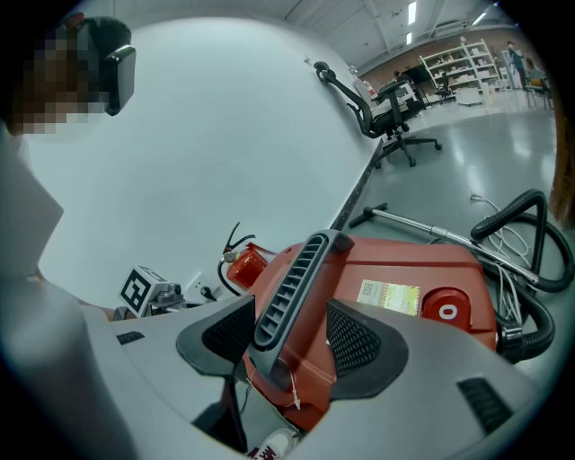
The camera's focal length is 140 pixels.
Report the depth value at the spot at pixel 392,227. 0.594 meters.
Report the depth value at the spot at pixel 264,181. 0.558 meters.
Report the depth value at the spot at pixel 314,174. 0.727 meters.
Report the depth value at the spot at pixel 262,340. 0.084 meters.
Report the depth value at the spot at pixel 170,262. 0.356 meters.
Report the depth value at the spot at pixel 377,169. 1.150 meters.
